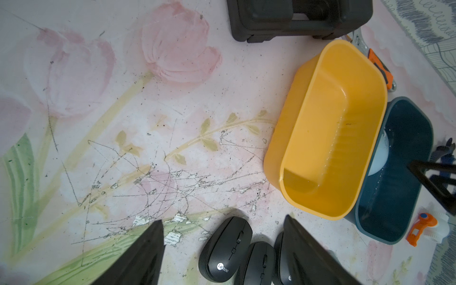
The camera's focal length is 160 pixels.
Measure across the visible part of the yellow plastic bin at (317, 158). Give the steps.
True size ≈ 16.6 cm
Edge pixels: (282, 110), (375, 144)
Apparent size = √((375 − 282)² + (144 − 110)²) = 99 px
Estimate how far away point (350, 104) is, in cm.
31.8
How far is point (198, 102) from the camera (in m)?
0.242
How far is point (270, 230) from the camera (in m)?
0.293
